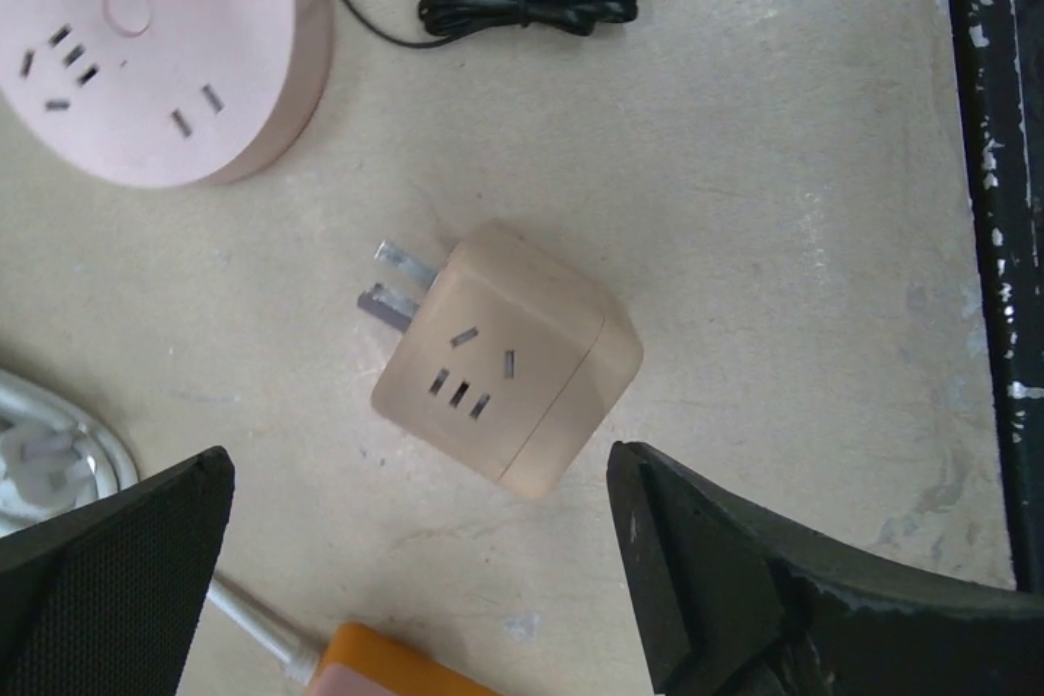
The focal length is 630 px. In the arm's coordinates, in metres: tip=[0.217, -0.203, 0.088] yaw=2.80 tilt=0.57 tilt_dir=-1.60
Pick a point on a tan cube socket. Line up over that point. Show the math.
Tan cube socket: at (511, 370)
Where the gripper would land: (449, 417)
Offset right in the picture ~ 0.016 m
Offset up in the picture ~ 0.014 m
Picture right, in the arm's axes = (cos(yaw), sin(yaw)) = (cos(2.80), sin(2.80)) = (-0.942, 0.335)
Picture up, in the arm's axes = (-sin(yaw), cos(yaw)) = (-0.335, -0.942)
Move = offset right * picture right + offset up * picture up = 0.016 * (-0.942, 0.335) + 0.014 * (-0.335, -0.942) = (-0.020, -0.008) m
Target = tip + move = (0.217, -0.203) + (-0.020, -0.008) = (0.197, -0.211) m
Length of the move = sqrt((-0.020)**2 + (-0.008)**2) = 0.022 m
Lined up before moving (within 0.02 m)? 0.022 >= 0.02, so no
